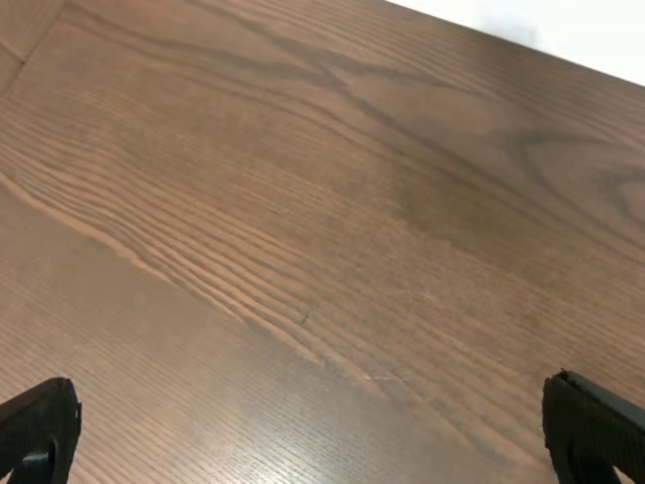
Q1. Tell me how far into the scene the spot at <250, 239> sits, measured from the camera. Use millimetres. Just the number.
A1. 406

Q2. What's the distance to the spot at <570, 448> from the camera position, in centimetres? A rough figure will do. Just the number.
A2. 8

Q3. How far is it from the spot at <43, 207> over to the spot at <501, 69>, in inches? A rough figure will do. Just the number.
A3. 19

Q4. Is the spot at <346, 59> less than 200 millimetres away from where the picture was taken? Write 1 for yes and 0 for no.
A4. 0

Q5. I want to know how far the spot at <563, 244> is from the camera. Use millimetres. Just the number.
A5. 368

